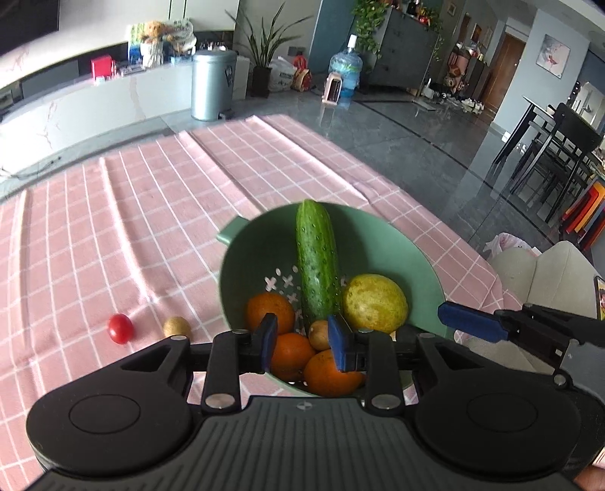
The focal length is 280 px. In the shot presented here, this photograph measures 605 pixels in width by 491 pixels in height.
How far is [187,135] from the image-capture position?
481 mm

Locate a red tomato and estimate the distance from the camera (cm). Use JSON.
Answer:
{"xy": [120, 328], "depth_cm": 21.3}

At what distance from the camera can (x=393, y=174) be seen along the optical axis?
4.517 ft

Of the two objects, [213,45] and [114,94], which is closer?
[114,94]

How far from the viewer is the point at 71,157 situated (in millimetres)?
1029

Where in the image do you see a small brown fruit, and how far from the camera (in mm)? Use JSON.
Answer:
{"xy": [318, 334], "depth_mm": 219}

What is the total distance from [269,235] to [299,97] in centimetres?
205.0

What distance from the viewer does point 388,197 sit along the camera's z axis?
1.523 ft

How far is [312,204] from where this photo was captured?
0.26 metres

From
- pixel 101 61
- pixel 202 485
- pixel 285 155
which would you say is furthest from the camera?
pixel 101 61

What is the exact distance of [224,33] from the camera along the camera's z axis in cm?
145.4

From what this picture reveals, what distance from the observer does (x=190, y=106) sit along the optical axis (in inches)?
58.11

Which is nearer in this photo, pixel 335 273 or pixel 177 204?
pixel 335 273

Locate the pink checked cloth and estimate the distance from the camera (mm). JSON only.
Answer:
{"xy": [132, 212], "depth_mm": 335}

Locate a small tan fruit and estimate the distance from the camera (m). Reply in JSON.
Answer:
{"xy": [176, 327], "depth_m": 0.227}

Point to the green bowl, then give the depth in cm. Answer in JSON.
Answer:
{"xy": [401, 242], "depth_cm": 27.9}

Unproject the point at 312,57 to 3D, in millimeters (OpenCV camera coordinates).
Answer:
(78, -1737, 2084)

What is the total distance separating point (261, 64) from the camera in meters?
1.67

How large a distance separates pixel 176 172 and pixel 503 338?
46.3 cm

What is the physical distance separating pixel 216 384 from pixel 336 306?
18.8cm

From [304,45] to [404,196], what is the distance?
222.8 centimetres

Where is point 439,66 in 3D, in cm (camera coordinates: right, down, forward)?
(201.4, -276.0, 315.4)
